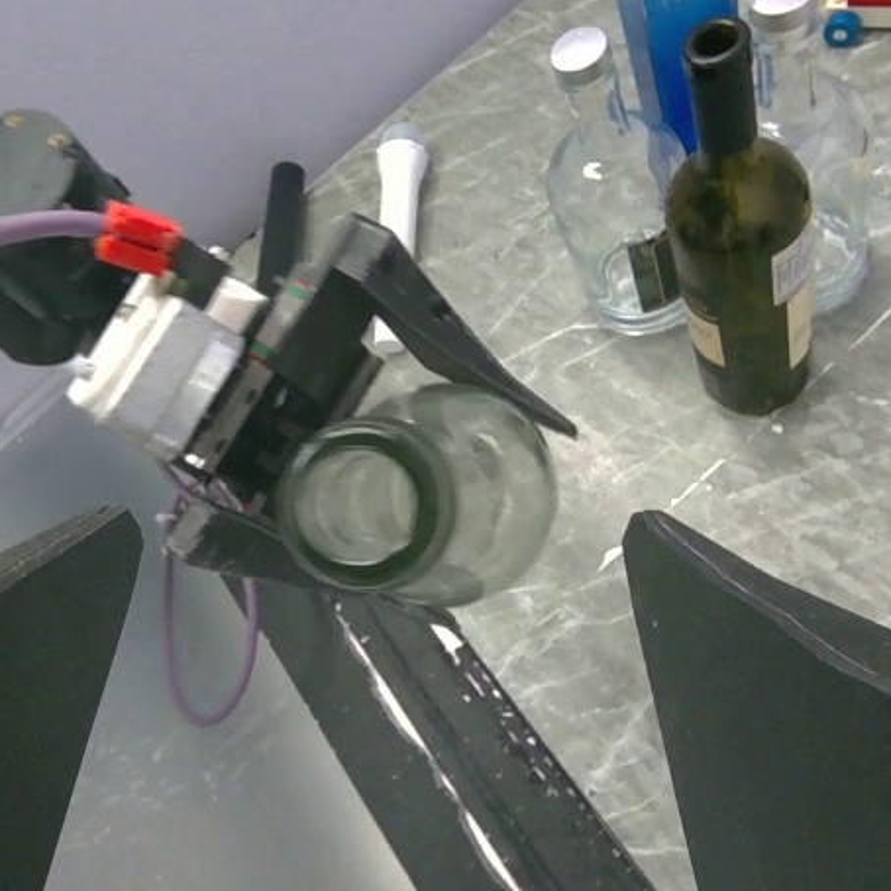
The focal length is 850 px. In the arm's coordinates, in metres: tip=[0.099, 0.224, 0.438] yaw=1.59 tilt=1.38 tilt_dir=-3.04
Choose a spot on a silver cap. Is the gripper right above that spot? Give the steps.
Silver cap: at (793, 12)
Going straight down, the gripper lands at: (381, 528)
Offset right in the picture ~ 0.129 m
Offset up in the picture ~ 0.325 m
Picture right, in the arm's axes = (cos(yaw), sin(yaw)) = (cos(1.59), sin(1.59)) = (-0.019, 1.000)
Picture up, in the arm's axes = (-sin(yaw), cos(yaw)) = (-1.000, -0.019)
Move = offset right * picture right + offset up * picture up = 0.129 * (-0.019, 1.000) + 0.325 * (-1.000, -0.019) = (-0.327, 0.123) m
New position = tip + move = (0.099, 0.224) + (-0.327, 0.123) = (-0.228, 0.347) m
Distance to move = sqrt((-0.327)**2 + 0.123**2) = 0.349 m
Lined up (within 0.02 m)? 0.349 >= 0.02, so no
